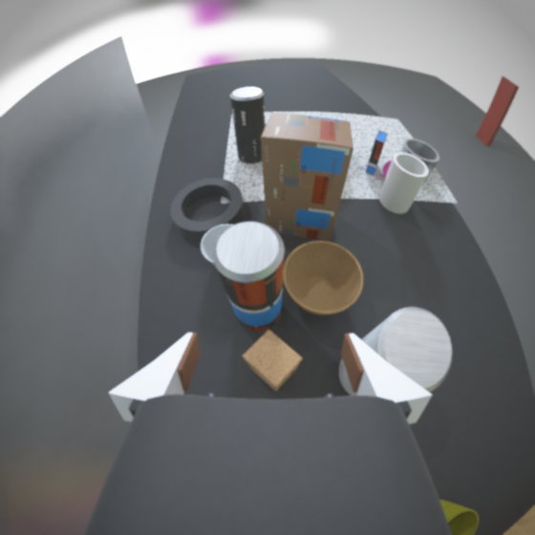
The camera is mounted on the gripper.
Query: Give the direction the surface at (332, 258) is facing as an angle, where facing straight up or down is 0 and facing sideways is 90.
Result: 62 degrees
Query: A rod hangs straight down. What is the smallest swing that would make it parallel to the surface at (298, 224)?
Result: 0 degrees
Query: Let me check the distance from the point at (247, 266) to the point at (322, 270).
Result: 16.2 centimetres
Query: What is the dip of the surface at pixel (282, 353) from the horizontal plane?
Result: 0 degrees
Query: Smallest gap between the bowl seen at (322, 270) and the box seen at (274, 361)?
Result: 4.8 centimetres
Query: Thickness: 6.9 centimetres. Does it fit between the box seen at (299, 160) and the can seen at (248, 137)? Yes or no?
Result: yes
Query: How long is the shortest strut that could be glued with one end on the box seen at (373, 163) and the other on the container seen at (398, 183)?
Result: 3.8 centimetres
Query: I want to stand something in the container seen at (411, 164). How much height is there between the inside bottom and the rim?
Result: 7.3 centimetres
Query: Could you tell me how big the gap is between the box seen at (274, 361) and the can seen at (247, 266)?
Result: 2.2 centimetres
